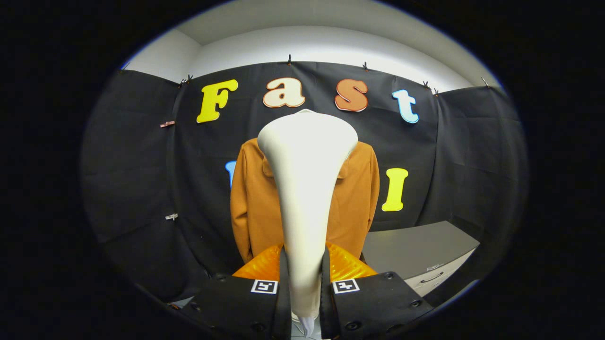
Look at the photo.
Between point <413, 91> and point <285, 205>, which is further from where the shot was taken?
Point <413, 91>

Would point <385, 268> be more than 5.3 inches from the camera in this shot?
Yep

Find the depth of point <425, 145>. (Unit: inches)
31.0 inches

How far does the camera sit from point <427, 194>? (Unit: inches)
33.4 inches

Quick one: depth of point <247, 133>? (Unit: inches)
30.3 inches

